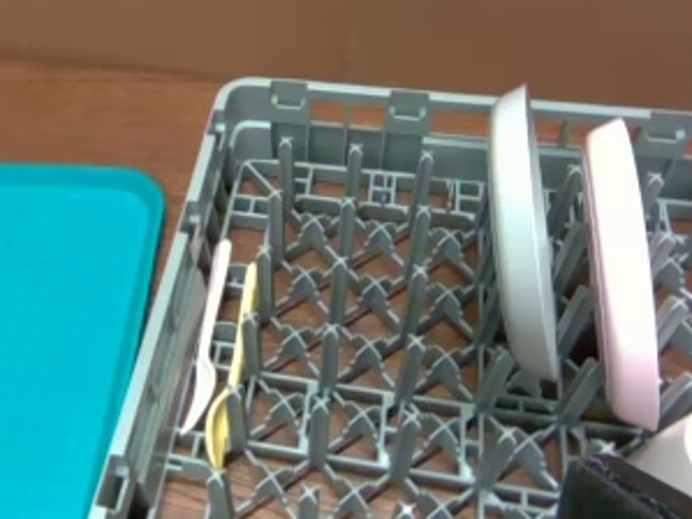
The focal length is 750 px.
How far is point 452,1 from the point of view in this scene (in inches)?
25.61

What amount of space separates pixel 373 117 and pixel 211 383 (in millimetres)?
249

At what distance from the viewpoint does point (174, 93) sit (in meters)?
0.733

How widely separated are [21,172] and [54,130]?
0.070 meters

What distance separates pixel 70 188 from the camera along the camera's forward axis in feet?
2.127

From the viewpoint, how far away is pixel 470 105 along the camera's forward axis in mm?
589

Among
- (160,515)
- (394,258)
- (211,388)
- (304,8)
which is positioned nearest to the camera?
(160,515)

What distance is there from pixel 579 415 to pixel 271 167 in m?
0.293

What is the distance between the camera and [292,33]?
695mm

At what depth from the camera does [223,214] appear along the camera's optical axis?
0.603m

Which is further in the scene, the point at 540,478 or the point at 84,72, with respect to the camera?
the point at 84,72

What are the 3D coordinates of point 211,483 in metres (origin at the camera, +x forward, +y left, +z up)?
(0.465, 0.084, -0.138)

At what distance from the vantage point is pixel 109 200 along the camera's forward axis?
644mm

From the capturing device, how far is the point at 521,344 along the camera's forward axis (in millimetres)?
441

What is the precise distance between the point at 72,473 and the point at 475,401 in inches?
11.02

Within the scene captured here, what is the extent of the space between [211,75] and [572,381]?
1.475ft

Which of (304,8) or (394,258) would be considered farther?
(304,8)

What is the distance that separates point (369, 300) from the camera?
58.8 cm

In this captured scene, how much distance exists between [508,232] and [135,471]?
251 mm

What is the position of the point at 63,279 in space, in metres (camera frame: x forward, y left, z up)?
(0.593, 0.232, -0.017)

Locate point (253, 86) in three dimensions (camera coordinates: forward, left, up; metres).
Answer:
(0.584, 0.073, 0.136)

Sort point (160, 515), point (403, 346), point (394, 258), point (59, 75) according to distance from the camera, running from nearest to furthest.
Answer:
1. point (160, 515)
2. point (403, 346)
3. point (394, 258)
4. point (59, 75)

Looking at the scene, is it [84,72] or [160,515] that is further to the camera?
[84,72]
